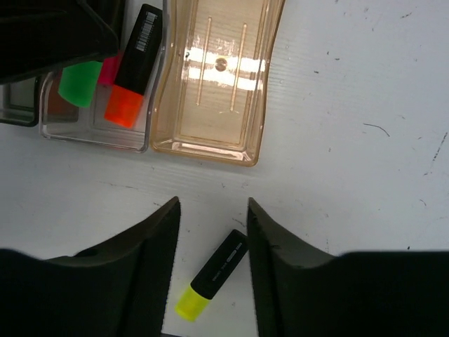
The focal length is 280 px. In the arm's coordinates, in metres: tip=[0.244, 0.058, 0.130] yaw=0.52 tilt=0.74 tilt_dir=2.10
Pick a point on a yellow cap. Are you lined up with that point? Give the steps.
Yellow cap: at (192, 303)
Spot straight below the gripper: (219, 171)
Error right in the picture ≈ -0.025 m
Error up in the picture ≈ -0.133 m
Picture right, in the arm's axes = (cos(yaw), sin(yaw)) = (cos(0.52), sin(0.52)) = (0.868, 0.497)
Picture up, in the arm's axes = (-sin(yaw), cos(yaw)) = (-0.497, 0.868)
Move = error right × picture right + error up × picture up = -0.025 × (0.868, 0.497) + (-0.133) × (-0.497, 0.868) = (0.044, -0.128) m
New position = tip + move = (0.244, 0.058) + (0.044, -0.128) = (0.288, -0.070) m
Distance to move = √(0.044² + (-0.128)²) = 0.135 m
Lined up (within 0.02 m)? 0.135 ≥ 0.02, so no
